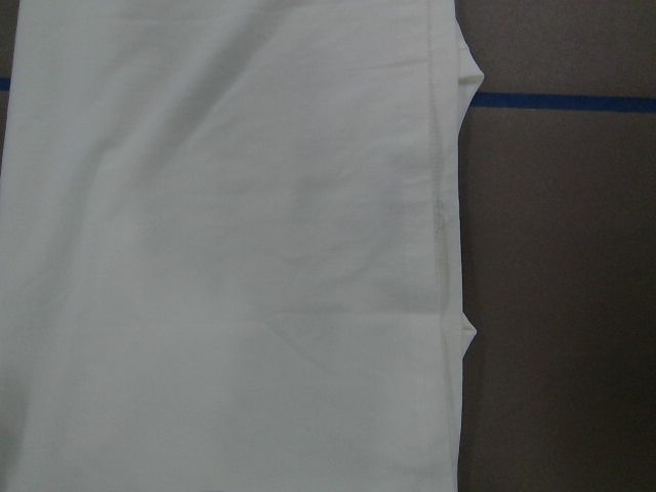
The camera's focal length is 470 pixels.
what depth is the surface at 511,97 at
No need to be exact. Somewhere near 12in.
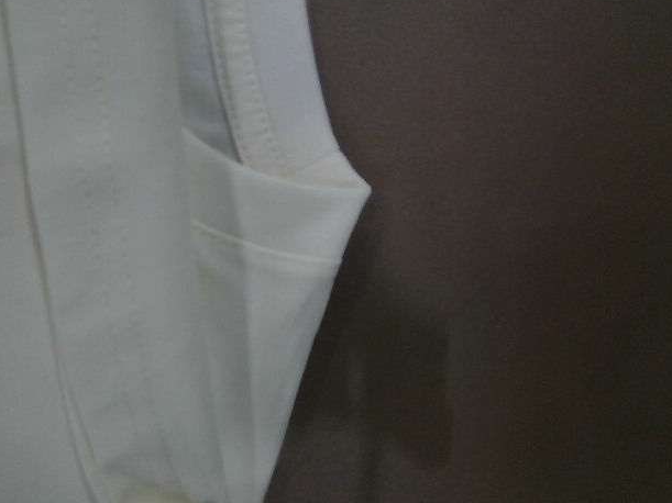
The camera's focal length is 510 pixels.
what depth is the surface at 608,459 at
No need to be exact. Somewhere near 7in.
